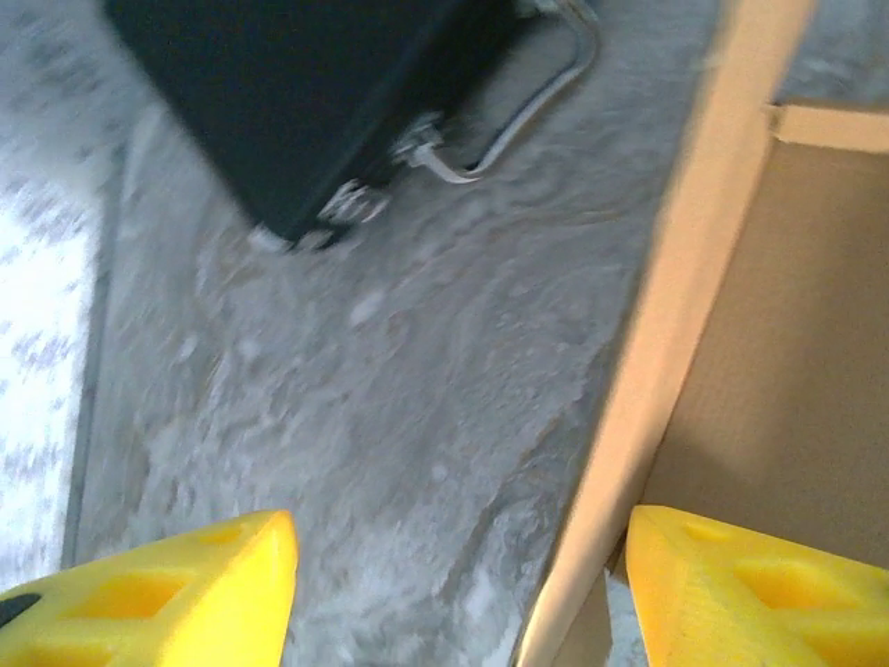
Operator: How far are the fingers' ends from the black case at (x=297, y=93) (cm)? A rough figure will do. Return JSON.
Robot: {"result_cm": 25}
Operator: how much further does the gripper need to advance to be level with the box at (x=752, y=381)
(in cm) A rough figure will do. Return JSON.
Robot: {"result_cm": 16}
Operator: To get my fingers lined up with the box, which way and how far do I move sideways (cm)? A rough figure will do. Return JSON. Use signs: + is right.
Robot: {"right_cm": 14}
